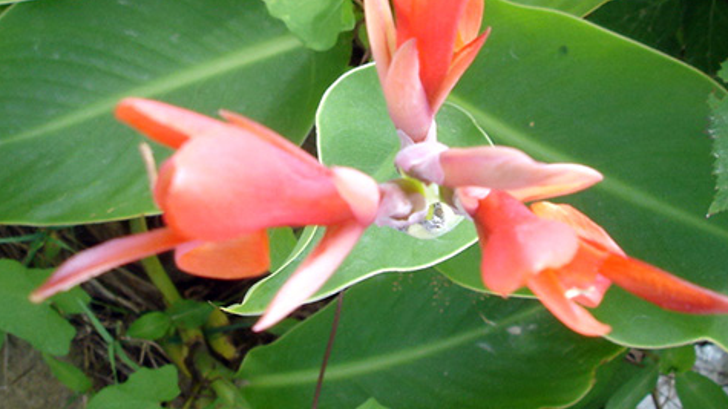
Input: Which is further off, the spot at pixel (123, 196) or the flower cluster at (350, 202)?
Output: the spot at pixel (123, 196)
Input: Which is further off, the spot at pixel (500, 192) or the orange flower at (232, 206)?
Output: the spot at pixel (500, 192)
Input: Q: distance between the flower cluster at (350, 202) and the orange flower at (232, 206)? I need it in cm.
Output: 3cm
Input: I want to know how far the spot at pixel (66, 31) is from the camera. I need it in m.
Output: 0.56m
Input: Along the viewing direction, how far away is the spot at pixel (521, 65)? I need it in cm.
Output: 52cm
